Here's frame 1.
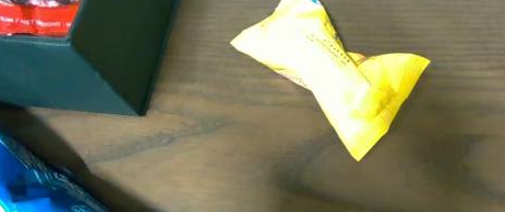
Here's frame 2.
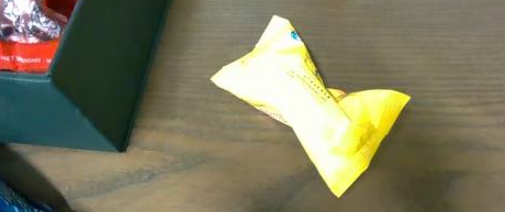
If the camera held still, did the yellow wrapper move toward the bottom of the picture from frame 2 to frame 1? no
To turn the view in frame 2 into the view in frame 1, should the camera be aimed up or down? down
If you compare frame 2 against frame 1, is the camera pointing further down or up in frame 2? up
